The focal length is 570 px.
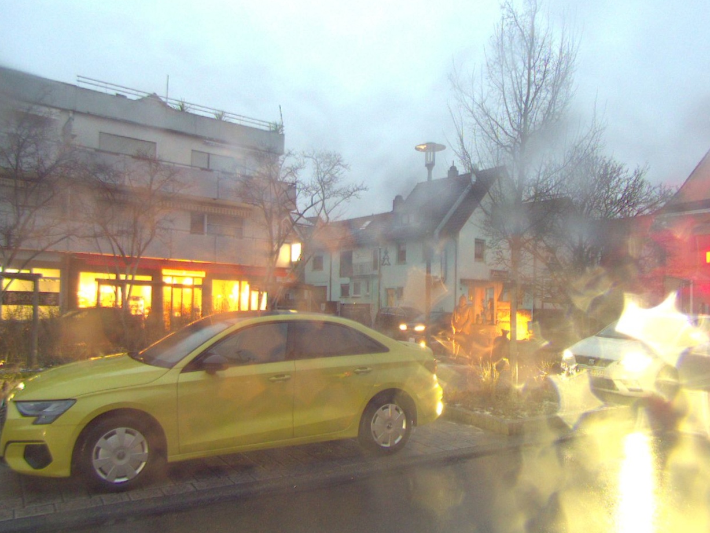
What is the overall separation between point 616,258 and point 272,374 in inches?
683

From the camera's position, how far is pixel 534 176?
8.09 meters

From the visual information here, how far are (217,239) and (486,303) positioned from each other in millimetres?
14265

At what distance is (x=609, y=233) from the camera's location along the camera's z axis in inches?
702

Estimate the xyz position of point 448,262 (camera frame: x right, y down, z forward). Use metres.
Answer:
(6.05, -0.21, 37.35)

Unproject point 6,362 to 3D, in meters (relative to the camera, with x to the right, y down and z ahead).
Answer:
(-5.10, 1.34, 8.18)

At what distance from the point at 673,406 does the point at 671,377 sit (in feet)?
2.59

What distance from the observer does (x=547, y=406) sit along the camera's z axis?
7.86m

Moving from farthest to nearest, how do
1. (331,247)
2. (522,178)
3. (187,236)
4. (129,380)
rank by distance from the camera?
(331,247) > (187,236) > (522,178) > (129,380)

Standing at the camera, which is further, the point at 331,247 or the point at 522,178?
the point at 331,247

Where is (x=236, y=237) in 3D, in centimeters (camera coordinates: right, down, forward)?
(-557, -131, 2664)

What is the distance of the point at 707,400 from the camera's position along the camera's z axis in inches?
368

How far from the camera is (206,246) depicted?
84.3ft

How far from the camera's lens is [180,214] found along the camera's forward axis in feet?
87.1

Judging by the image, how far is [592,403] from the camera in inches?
333

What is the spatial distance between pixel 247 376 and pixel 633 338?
23.3 feet

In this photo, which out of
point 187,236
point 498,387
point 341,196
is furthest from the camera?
point 187,236

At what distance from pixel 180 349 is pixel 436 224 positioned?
3341 centimetres

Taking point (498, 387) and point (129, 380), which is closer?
point (129, 380)

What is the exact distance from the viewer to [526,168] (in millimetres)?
8080

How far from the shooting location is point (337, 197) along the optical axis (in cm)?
1153

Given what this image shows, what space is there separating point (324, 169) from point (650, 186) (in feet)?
39.6

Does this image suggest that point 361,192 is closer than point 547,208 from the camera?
No
